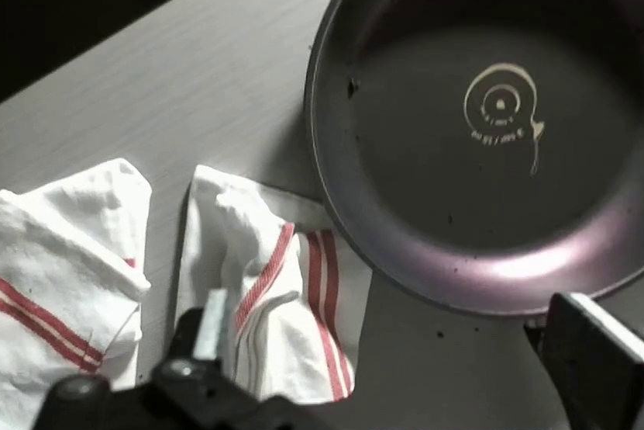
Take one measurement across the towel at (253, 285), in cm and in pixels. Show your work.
Actual size: about 15.5 cm
Opposite edges: (179, 274), (366, 303)
Apparent size = sqrt((366 - 179)^2 + (303 - 274)^2) = 189 px
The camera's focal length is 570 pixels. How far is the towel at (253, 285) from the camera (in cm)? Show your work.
Distance = focal length * actual size / apparent size = 570 * 15.5 / 189 = 46.7 cm
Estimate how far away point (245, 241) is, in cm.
45.4
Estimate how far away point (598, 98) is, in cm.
43.9
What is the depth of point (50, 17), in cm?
127.6
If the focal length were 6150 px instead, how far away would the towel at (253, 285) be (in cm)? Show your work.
Distance = focal length * actual size / apparent size = 6150 * 15.5 / 189 = 504.4 cm
